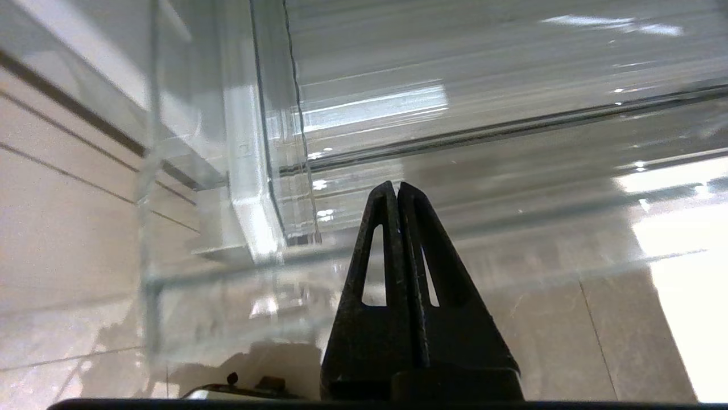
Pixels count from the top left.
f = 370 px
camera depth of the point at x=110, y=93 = 190 mm
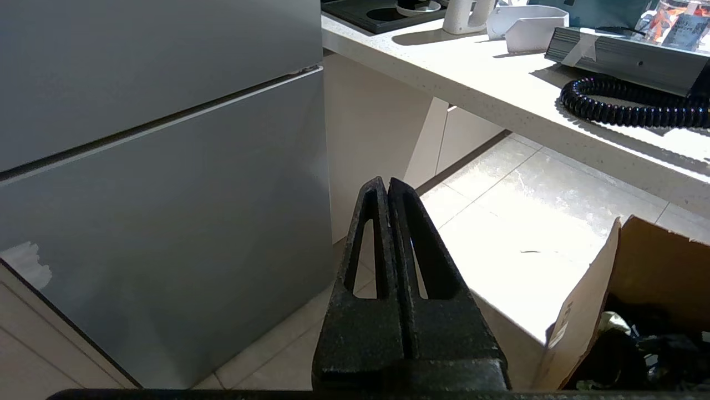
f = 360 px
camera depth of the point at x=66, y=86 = 446 mm
